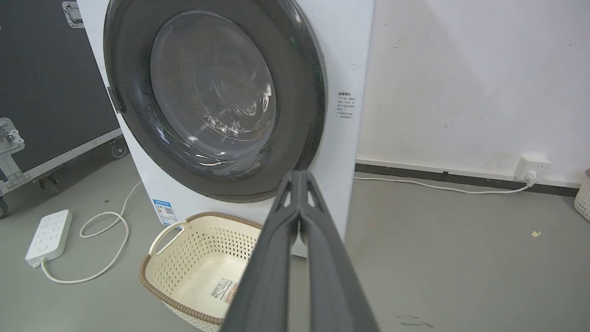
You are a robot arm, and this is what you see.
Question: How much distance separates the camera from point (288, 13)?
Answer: About 12.7 inches

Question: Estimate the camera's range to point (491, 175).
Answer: About 35.7 inches

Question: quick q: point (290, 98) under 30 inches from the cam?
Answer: Yep

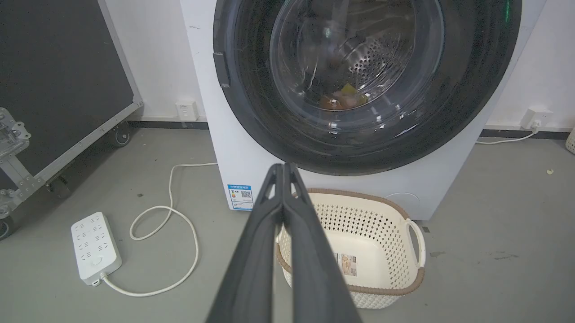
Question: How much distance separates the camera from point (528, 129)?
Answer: About 38.4 inches

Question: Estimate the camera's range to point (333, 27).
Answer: About 15.9 inches

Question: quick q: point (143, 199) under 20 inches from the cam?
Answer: Nope

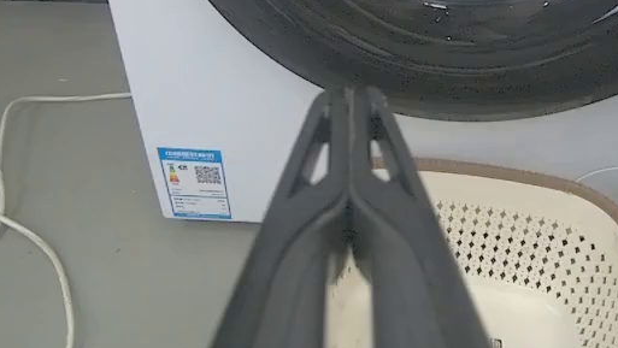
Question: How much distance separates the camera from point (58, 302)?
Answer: About 27.2 inches

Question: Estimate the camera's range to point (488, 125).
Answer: About 22.3 inches

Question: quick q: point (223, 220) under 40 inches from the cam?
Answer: Yep

